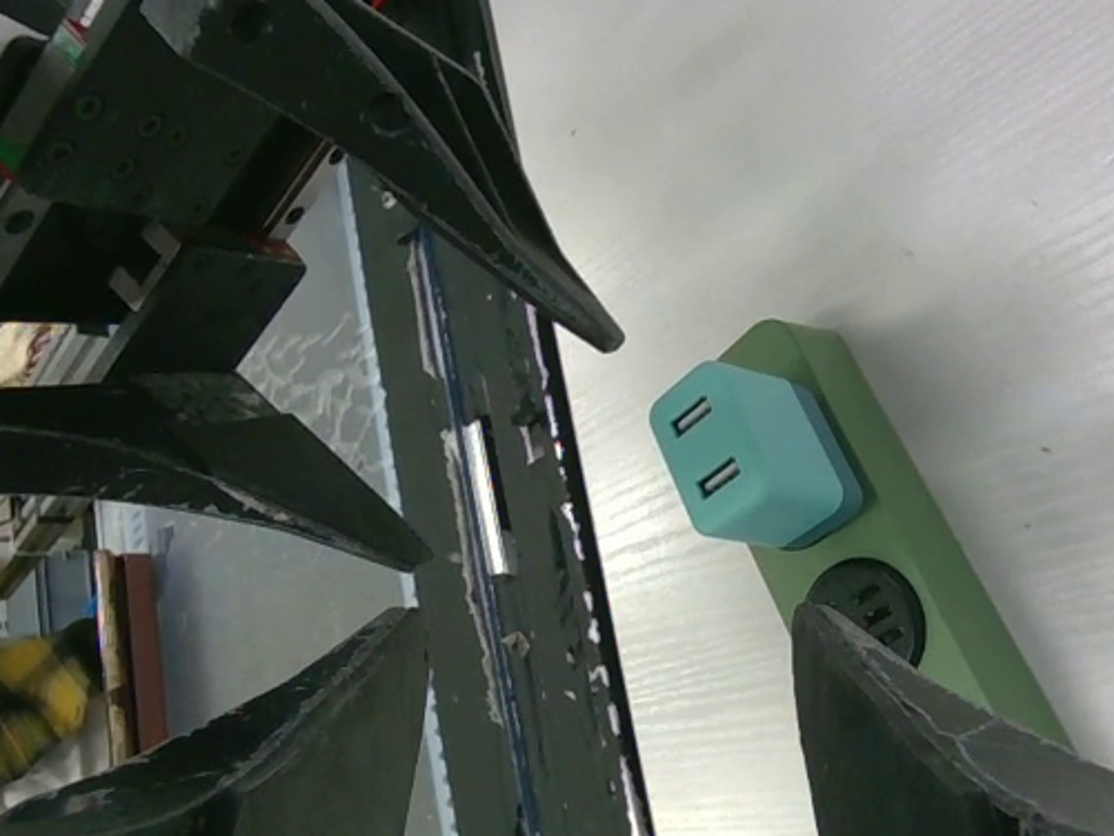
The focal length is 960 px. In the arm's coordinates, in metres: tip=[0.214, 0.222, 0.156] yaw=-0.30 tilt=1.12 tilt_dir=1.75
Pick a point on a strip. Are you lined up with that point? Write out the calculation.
Strip: at (950, 628)
Spot straight below the gripper: (1003, 591)
Offset right in the picture: about -0.002 m
Offset up in the picture: about -0.009 m
Picture right, in the arm's axes = (cos(yaw), sin(yaw)) = (cos(-0.30), sin(-0.30)) = (0.955, -0.296)
Picture up, in the arm's axes = (-sin(yaw), cos(yaw)) = (0.296, 0.955)
Move = offset right * picture right + offset up * picture up = -0.002 * (0.955, -0.296) + (-0.009) * (0.296, 0.955) = (-0.005, -0.008) m
New position = tip + move = (0.214, 0.222) + (-0.005, -0.008) = (0.209, 0.214) m
Distance to move = sqrt((-0.005)^2 + (-0.008)^2) = 0.009 m
Lined up (within 0.02 m)? 0.009 < 0.02, so yes
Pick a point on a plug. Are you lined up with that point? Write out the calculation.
Plug: at (752, 450)
Spot straight below the gripper: (1003, 591)
Offset right in the picture: about -0.027 m
Offset up in the picture: about 0.033 m
Picture right, in the arm's axes = (cos(yaw), sin(yaw)) = (cos(-0.30), sin(-0.30)) = (0.955, -0.296)
Picture up, in the arm's axes = (-sin(yaw), cos(yaw)) = (0.296, 0.955)
Move = offset right * picture right + offset up * picture up = -0.027 * (0.955, -0.296) + 0.033 * (0.296, 0.955) = (-0.016, 0.040) m
New position = tip + move = (0.214, 0.222) + (-0.016, 0.040) = (0.198, 0.262) m
Distance to move = sqrt((-0.016)^2 + 0.040^2) = 0.043 m
Lined up (within 0.02 m)? 0.043 >= 0.02, so no
